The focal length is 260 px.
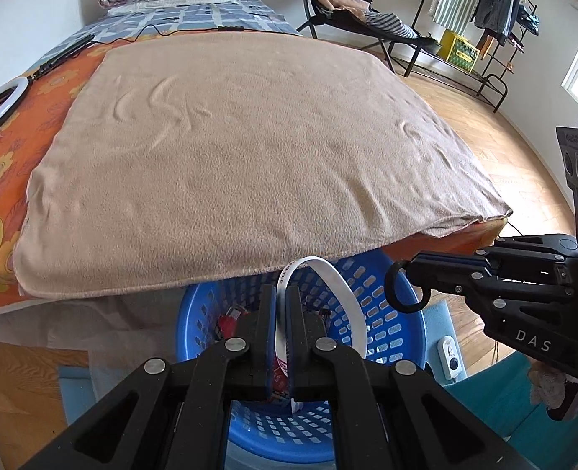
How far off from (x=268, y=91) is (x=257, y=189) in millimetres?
180

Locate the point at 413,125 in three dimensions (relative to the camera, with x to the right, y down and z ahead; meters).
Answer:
(0.204, -0.174, 0.356)

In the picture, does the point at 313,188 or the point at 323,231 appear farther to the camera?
the point at 313,188

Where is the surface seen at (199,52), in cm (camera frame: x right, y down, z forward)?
(-15.7, -32.6, 35.8)

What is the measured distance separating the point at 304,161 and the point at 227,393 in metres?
0.23

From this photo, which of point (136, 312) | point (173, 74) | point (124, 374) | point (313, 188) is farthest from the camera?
point (136, 312)

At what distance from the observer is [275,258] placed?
7.74 inches

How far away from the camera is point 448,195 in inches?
11.47

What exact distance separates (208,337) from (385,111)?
41.9 cm

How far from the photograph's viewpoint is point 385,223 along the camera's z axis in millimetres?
233

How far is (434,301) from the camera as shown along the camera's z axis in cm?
54.3

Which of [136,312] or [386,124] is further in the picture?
[136,312]

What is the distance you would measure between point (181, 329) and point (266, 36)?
57.5cm

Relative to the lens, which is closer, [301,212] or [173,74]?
[301,212]

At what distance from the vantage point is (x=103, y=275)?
0.518 feet

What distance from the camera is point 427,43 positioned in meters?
0.91

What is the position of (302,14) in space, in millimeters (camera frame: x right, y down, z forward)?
(117, -1572, 1350)

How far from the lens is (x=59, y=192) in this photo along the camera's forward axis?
17.0 cm

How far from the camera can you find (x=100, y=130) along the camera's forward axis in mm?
219

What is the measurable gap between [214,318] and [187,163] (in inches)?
7.43

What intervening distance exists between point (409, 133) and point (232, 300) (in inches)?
14.09

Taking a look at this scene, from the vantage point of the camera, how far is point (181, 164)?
21.7cm

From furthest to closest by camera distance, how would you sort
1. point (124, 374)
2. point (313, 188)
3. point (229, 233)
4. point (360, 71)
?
1. point (360, 71)
2. point (124, 374)
3. point (313, 188)
4. point (229, 233)
